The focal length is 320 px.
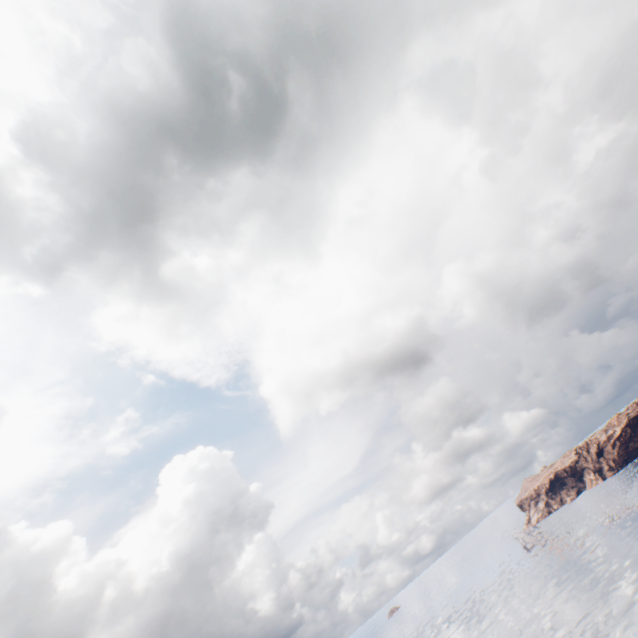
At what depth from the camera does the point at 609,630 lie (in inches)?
2208

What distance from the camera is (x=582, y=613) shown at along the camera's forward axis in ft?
218

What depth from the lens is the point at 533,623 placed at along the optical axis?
77.9 metres

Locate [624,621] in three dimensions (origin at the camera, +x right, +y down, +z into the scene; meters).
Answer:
(52.95, 52.43, 55.28)

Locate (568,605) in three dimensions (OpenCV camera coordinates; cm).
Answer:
(5734, 6581, 7325)

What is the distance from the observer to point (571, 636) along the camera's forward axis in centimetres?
6253

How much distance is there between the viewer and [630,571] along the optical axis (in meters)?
67.0

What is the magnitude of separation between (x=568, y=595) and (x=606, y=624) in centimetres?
2369

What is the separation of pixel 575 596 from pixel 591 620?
49.4 ft

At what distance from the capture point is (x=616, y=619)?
188ft

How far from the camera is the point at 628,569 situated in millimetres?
68188

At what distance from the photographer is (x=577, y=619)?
65.9 m

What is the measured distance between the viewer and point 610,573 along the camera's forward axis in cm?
7194

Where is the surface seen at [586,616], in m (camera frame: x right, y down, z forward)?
(54.17, 60.22, 64.56)
